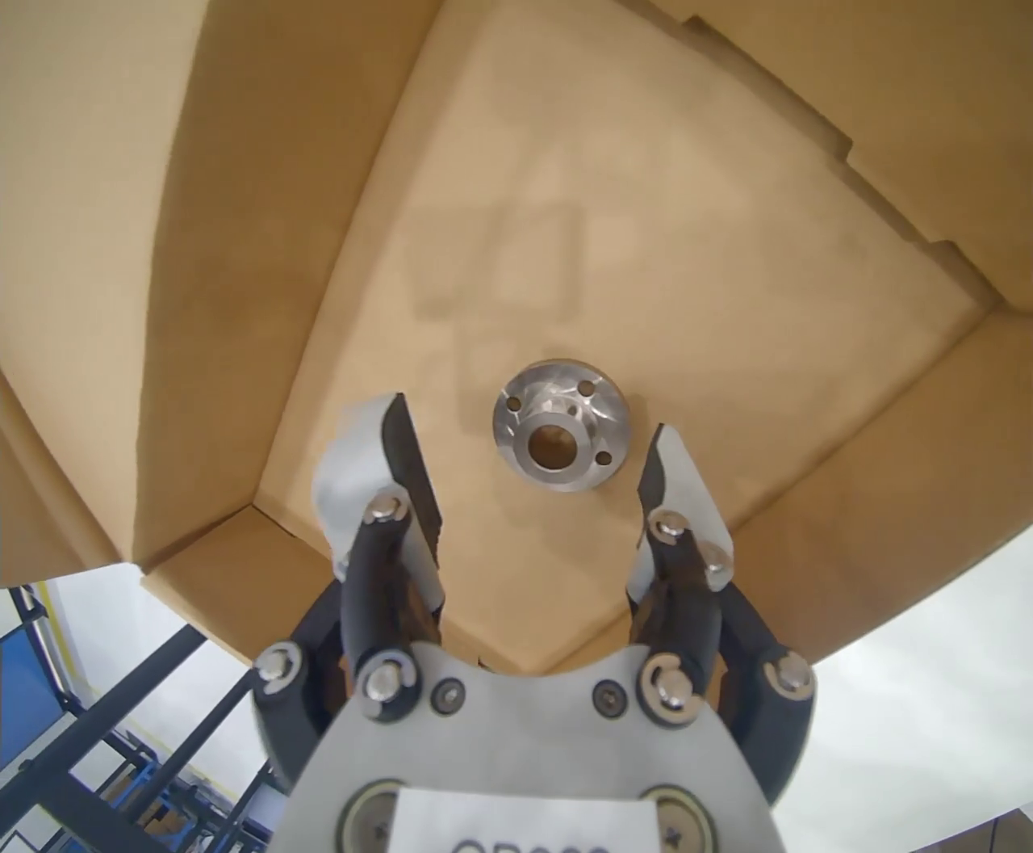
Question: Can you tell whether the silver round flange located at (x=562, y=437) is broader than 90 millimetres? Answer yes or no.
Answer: no

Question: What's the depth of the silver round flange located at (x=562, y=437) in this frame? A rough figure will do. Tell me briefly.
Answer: Roughly 152 millimetres.

